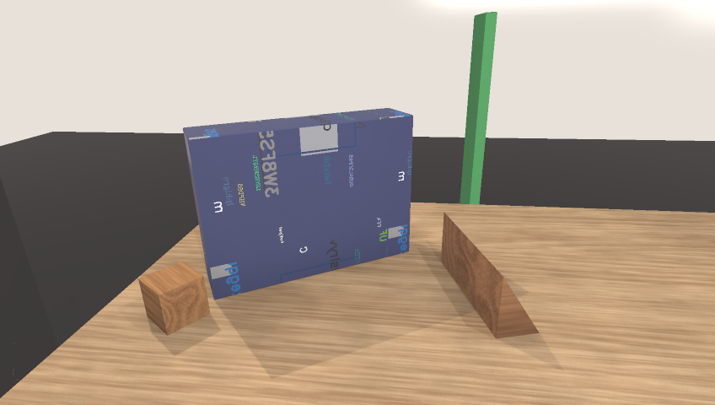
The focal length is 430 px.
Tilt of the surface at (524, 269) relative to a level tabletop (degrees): 0°
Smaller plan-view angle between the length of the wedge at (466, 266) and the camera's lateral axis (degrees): 80°
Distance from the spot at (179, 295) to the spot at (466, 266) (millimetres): 220 millimeters
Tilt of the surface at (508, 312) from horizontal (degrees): 90°
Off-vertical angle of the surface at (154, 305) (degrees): 0°
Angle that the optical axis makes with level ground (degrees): 22°
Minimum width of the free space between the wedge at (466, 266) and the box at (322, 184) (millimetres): 33 millimeters
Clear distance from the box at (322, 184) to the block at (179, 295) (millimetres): 11 millimeters
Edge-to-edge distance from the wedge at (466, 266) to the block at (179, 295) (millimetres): 204 millimeters
